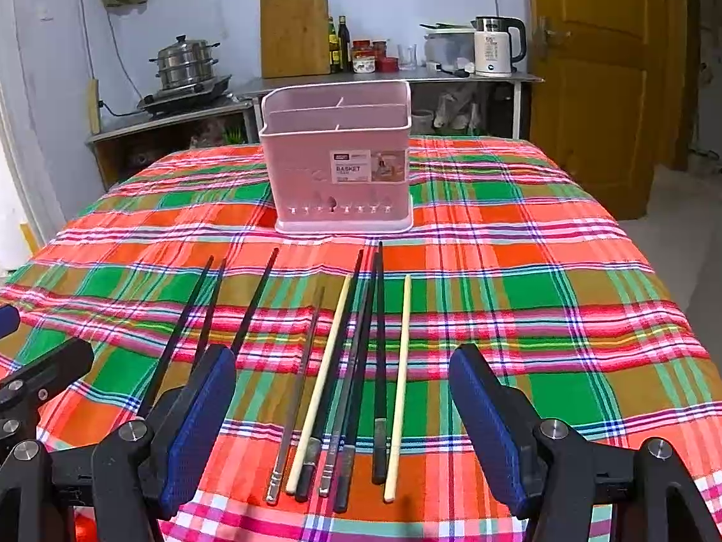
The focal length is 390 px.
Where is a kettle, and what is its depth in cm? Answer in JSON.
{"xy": [492, 40], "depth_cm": 121.4}
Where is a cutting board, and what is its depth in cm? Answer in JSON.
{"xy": [294, 15], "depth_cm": 152.7}
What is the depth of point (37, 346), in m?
0.275
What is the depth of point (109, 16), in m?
1.359
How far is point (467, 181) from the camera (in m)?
0.465
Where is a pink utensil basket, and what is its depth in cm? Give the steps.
Position in the image: (336, 141)
Edge pixels: (266, 160), (407, 156)
Span in the image = sqrt((407 - 266)**2 + (160 - 156)**2) = 141 px
Actual span ~ 13.8 cm
Distance = focal length * actual span / span in the image = 390 * 13.8 / 141 = 38.2 cm
